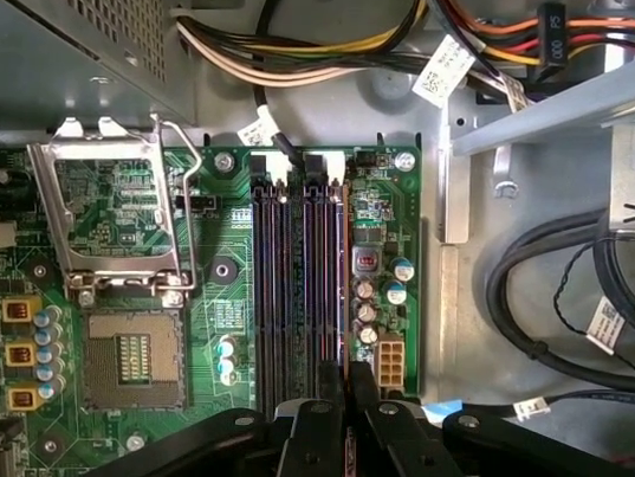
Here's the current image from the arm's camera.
Q1. what is distance of the point at (160, 186) to the camera
A1. 0.169 m

Q2. Need depth of the point at (567, 135) from the camera.
A2. 0.178 m

Q3. Give the 3D distance separating the point at (491, 333) and the point at (494, 343).
A3. 0.005 m

Q4. Could you estimate how far the point at (491, 333) is from the camera?
A4. 0.210 m

Q5. Distance of the point at (494, 343) from the lens?
A5. 0.210 m

Q6. Camera-to-point at (21, 427) range?
A6. 0.193 m

Q7. From the camera, how far is the point at (41, 281)?
A7. 0.189 m

